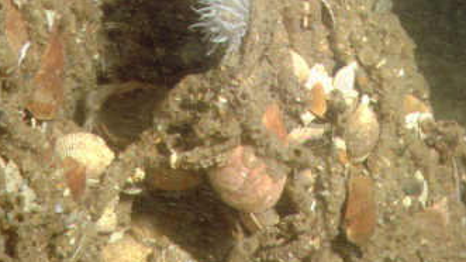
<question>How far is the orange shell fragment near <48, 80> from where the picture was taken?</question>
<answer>Its depth is about 30.5 cm.</answer>
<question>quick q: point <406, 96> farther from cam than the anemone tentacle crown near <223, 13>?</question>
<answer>yes</answer>
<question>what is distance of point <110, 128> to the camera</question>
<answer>I'd say 33.0 cm.</answer>
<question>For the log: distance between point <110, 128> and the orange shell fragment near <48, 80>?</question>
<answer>Approximately 3.6 cm.</answer>
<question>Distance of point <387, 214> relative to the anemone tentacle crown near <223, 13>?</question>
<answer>Approximately 11.2 cm.</answer>
